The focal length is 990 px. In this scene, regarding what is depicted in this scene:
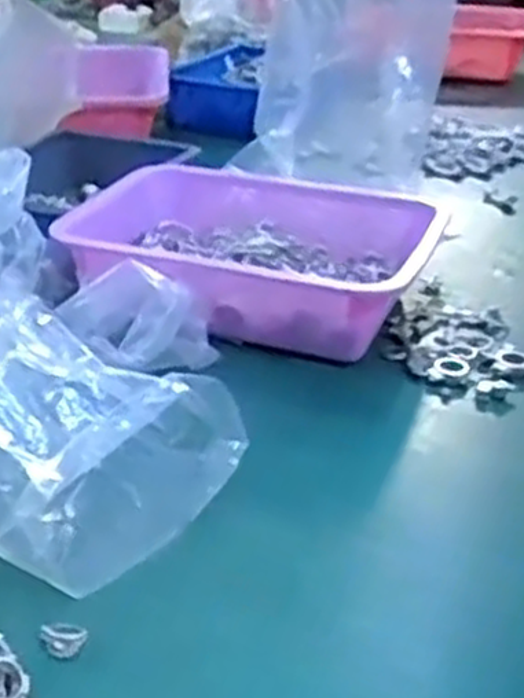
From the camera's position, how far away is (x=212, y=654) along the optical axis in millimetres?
516

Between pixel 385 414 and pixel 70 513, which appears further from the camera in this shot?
pixel 385 414

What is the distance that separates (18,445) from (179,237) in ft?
1.400

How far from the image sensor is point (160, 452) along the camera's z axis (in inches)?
26.17

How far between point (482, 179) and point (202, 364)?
48.4 centimetres

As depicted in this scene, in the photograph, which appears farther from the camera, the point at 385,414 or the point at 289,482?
the point at 385,414

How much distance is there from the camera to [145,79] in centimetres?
125.3

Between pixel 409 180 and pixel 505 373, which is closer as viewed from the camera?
pixel 505 373

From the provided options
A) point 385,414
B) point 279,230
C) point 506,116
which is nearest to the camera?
point 385,414

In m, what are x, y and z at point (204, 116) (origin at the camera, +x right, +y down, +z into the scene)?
(-0.078, -0.304, 1.312)

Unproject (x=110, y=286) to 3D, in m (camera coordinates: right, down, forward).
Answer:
(-0.121, -0.050, 0.781)

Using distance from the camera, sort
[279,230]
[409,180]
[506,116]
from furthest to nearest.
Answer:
[506,116] > [409,180] > [279,230]

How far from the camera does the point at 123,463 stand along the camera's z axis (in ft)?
2.137

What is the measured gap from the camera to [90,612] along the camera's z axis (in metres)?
0.523

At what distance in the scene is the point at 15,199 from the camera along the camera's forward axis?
33.16 inches

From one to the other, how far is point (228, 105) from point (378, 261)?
0.475m

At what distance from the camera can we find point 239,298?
30.21 inches

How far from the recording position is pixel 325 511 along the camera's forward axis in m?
0.638

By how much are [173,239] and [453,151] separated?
38.9cm

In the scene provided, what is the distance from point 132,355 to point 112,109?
1.715 feet

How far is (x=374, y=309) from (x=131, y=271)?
18.9 centimetres

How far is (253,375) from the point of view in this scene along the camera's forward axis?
77.8 centimetres

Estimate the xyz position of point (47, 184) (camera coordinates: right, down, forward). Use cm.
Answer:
(-24.1, -18.4, 109.7)
